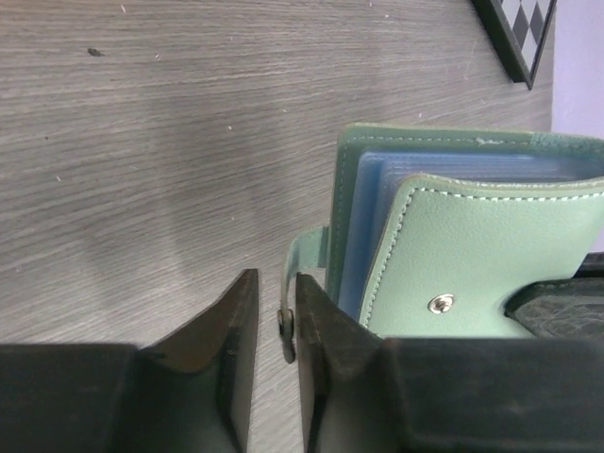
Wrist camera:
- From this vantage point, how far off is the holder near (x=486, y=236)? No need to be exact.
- 12cm
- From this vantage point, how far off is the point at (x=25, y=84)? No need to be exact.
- 16cm
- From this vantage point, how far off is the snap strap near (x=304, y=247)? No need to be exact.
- 17cm
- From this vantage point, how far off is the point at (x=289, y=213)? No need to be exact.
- 27cm
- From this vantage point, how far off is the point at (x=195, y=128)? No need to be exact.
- 22cm
